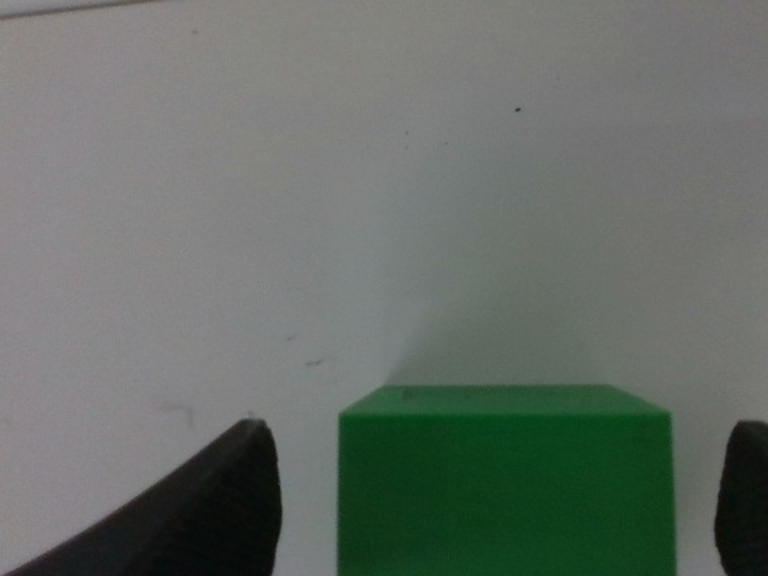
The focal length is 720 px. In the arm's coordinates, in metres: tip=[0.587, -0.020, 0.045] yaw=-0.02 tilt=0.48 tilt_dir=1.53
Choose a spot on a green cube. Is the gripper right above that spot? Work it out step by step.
Green cube: pixel (508, 479)
Going straight down, the gripper lands at: (492, 486)
Gap right in the picture ≈ 0.002 m
Gap up in the picture ≈ 0.001 m
Picture right, in the arm's axes = (cos(yaw), sin(yaw)) = (cos(-0.02), sin(-0.02)) = (1.000, -0.020)
Picture up, in the arm's axes = (-sin(yaw), cos(yaw)) = (0.020, 1.000)
Move = gap right × picture right + gap up × picture up = 0.002 × (1.000, -0.020) + 0.001 × (0.020, 1.000) = (0.002, 0.001) m
Goal = tip + move = (0.587, -0.020) + (0.002, 0.001) = (0.589, -0.019) m
Distance to move = √(0.002² + 0.001²) = 0.002 m
Lined up (within 0.02 m)? 0.002 < 0.02, so yes
